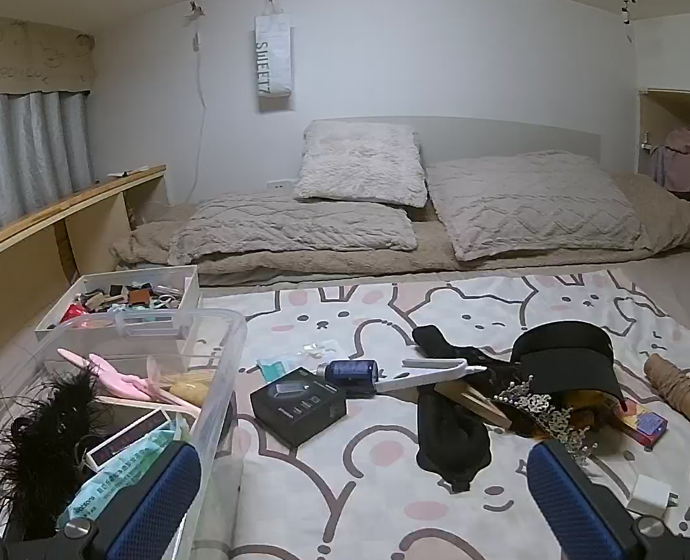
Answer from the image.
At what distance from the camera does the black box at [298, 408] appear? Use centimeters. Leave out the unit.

49.9

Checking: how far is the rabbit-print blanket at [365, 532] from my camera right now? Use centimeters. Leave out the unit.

34.8

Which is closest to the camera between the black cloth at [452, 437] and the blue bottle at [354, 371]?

black cloth

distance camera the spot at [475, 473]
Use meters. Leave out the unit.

0.406

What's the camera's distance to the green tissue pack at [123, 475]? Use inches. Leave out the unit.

9.2

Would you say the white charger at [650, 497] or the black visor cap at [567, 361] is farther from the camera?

black visor cap

